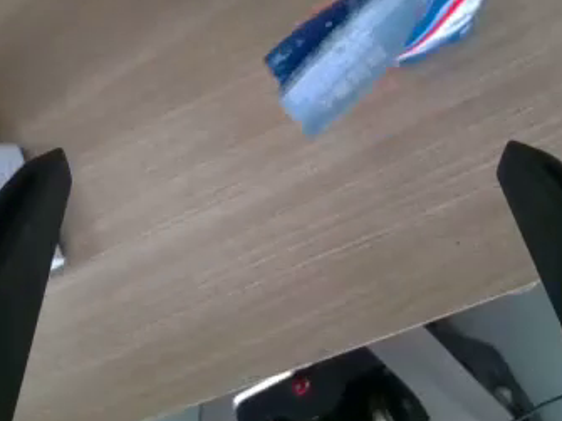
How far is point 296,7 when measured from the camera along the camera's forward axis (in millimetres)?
395

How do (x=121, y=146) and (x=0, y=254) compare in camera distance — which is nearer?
(x=0, y=254)

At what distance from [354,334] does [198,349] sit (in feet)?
0.397

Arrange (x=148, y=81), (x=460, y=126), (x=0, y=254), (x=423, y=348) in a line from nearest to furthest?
(x=0, y=254) → (x=460, y=126) → (x=148, y=81) → (x=423, y=348)

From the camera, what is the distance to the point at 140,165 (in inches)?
17.09

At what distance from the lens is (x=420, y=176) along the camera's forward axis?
373 mm

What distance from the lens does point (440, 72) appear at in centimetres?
36.8

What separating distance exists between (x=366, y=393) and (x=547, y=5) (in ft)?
2.435

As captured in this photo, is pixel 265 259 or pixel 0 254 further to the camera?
pixel 265 259

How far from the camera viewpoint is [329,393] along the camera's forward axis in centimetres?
96.9

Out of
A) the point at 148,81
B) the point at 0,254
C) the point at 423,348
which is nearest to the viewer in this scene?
the point at 0,254

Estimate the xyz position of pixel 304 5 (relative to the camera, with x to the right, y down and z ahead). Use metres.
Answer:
(0.017, -0.148, 0.393)

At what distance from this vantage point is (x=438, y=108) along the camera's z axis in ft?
1.209

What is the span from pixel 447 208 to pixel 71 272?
0.995 feet

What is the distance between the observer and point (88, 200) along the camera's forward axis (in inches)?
17.66

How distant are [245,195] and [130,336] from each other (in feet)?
0.498

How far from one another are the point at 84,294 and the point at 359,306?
228 mm

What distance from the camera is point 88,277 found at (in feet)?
1.475

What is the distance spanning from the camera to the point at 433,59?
0.369 metres

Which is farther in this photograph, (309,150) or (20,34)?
(20,34)

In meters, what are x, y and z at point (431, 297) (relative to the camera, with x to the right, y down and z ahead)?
(0.099, 0.057, 0.373)

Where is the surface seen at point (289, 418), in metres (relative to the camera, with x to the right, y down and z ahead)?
(0.013, 0.365, 0.980)

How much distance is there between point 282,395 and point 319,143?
2.306ft
